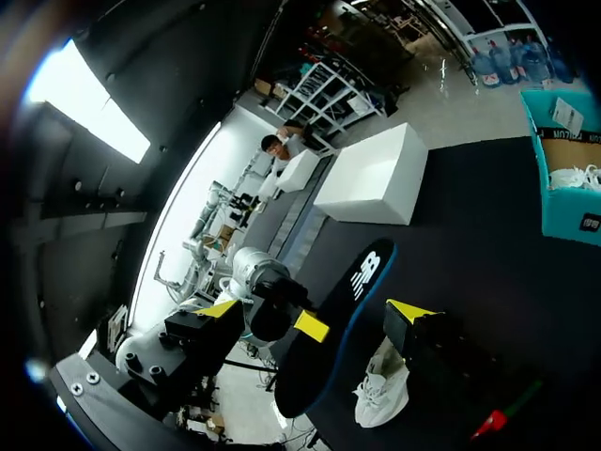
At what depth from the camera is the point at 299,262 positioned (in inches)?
37.85

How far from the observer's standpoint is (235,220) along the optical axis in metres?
3.88

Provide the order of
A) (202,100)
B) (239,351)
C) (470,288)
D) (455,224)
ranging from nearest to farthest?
(470,288)
(455,224)
(239,351)
(202,100)

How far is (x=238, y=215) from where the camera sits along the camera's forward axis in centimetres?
386.1

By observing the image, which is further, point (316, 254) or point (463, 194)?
point (316, 254)

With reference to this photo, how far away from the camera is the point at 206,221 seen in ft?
4.56

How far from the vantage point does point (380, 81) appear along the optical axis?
2826 millimetres

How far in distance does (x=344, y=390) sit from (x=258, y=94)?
18.610 ft

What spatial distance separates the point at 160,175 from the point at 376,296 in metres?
4.97

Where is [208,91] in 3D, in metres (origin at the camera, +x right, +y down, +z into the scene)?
(-2.521, -3.309, 3.287)

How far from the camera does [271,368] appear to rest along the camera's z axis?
1636 mm

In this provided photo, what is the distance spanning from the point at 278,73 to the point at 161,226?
13.755 feet

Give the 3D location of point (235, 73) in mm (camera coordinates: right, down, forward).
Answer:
(-1767, -3514, 3084)

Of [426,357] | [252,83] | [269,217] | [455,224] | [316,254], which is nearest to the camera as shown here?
[426,357]

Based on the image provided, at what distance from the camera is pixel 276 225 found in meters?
1.57

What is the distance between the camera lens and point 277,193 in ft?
6.74

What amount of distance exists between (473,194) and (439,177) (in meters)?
0.14

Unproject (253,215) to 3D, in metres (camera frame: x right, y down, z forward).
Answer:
(-1.137, -0.293, 3.527)

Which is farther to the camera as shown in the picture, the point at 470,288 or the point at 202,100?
the point at 202,100

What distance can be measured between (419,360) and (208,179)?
191.59 inches

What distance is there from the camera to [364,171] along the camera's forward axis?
591 millimetres

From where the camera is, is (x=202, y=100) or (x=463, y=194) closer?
(x=463, y=194)

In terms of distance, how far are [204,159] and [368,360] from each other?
4.92 m
